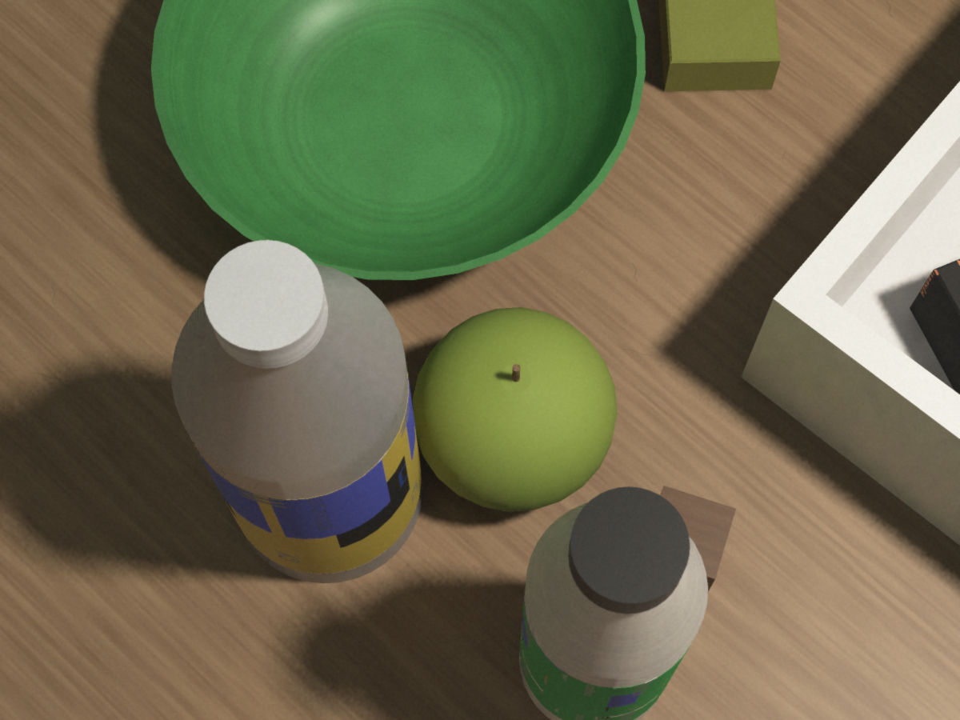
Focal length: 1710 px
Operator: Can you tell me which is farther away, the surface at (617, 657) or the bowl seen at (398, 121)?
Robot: the bowl seen at (398, 121)
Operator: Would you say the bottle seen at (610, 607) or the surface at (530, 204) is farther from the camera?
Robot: the surface at (530, 204)
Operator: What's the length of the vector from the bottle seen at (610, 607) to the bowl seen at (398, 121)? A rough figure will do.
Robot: approximately 27 cm
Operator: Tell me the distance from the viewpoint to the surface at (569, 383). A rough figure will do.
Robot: approximately 55 cm
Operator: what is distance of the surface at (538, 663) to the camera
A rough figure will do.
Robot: approximately 51 cm
